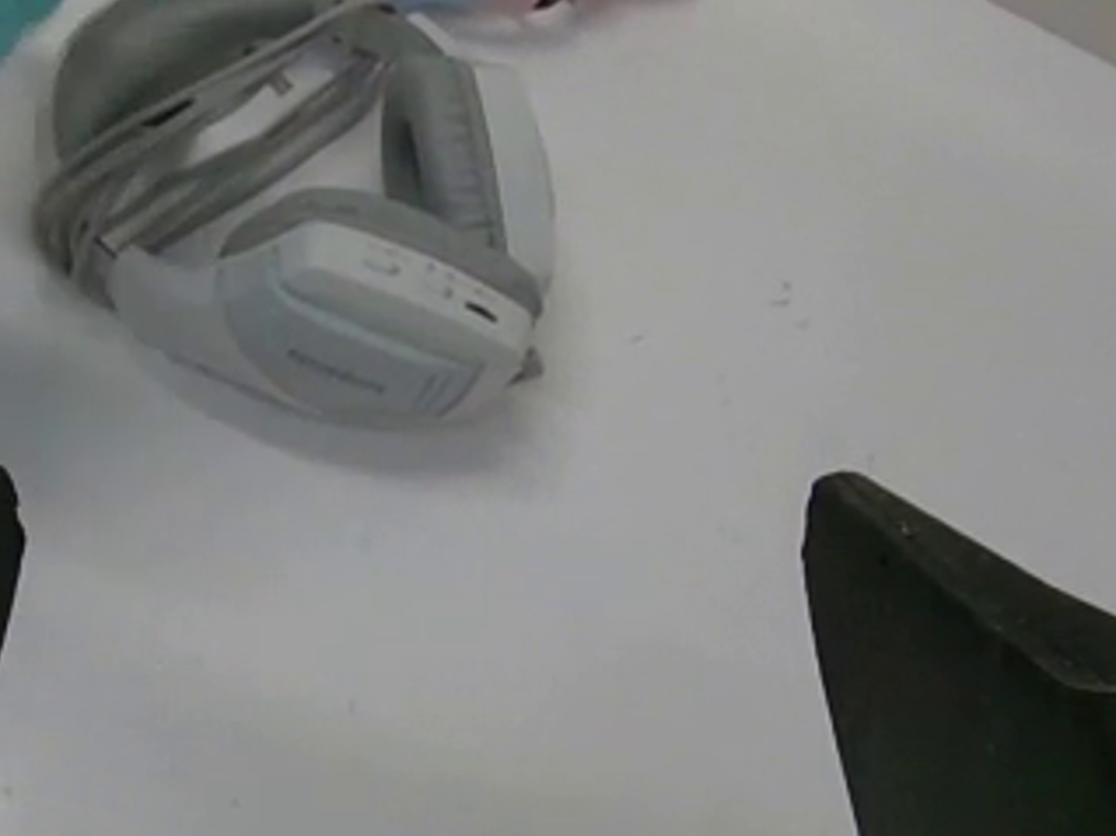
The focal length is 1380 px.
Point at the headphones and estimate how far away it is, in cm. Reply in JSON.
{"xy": [344, 302], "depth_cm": 46.6}
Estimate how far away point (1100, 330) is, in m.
0.69
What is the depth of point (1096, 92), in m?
0.80
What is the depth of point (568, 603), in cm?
52.5
